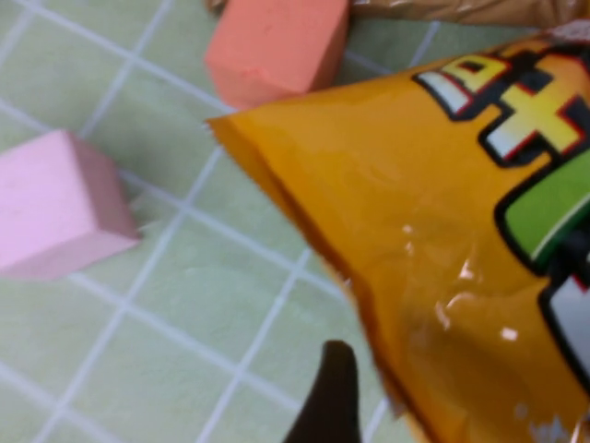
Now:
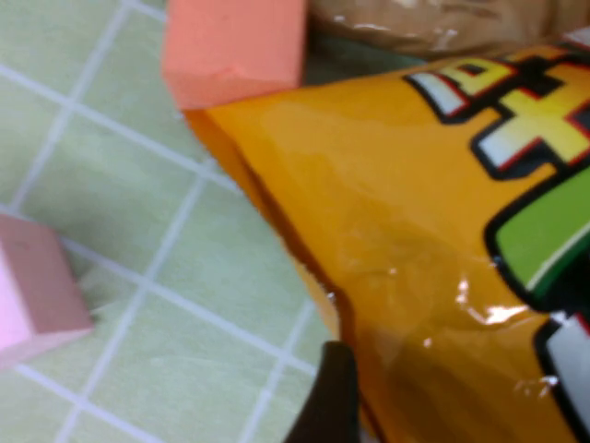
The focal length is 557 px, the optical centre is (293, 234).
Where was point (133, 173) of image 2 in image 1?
[178, 117]
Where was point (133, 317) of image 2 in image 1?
[173, 233]
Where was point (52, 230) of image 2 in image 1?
[110, 158]
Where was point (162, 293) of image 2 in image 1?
[198, 215]
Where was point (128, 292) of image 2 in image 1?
[170, 213]
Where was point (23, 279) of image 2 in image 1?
[88, 183]
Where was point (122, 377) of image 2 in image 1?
[161, 282]
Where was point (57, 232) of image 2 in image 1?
[114, 161]
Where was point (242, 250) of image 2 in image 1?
hidden
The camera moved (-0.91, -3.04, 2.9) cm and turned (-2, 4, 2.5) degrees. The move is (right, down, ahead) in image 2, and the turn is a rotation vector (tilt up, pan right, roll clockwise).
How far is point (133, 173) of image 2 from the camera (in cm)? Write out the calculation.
Same point in image 1: (178, 117)
Lens distortion: small
With the camera's turn undone = (178, 117) rotated by (2, -4, -2.5) degrees = (130, 100)
Disparity in y = 100 - 173 = -73 px
Pixels from centre = 100 - 234 = -134 px
Depth = (focal length * move down - pixels from centre * move ahead) / disparity = (557 * (-3.04) - (-134) * 2.9) / (-73) = (-1693.28 - (-388.6)) / (-73) = -1304.68 / (-73) = 17.9 cm
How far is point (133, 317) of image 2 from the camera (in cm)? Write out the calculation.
Same point in image 1: (173, 233)
Lens distortion: small
With the camera's turn undone = (173, 233) rotated by (2, -4, -2.5) degrees = (131, 220)
Disparity in y = 220 - 317 = -97 px
Pixels from centre = 220 - 234 = -14 px
Depth = (focal length * move down - pixels from centre * move ahead) / disparity = (557 * (-3.04) - (-14) * 2.9) / (-97) = (-1693.28 - (-40.6)) / (-97) = -1652.68 / (-97) = 17.0 cm
